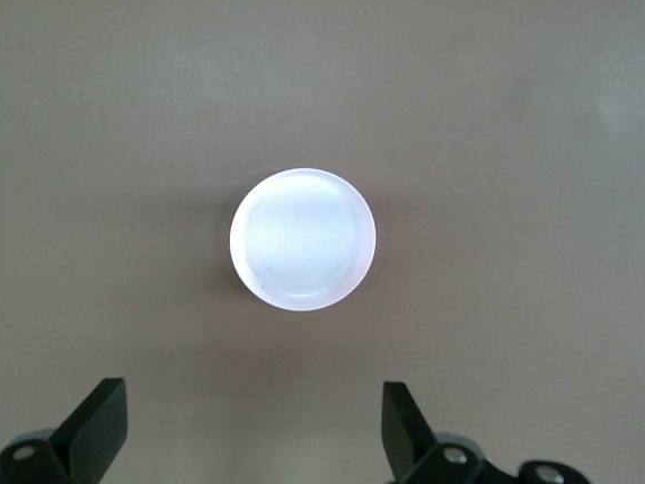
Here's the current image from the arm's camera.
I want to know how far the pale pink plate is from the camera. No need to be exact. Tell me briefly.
Around 57 centimeters.
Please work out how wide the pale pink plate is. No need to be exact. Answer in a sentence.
I'd estimate 19 centimeters.
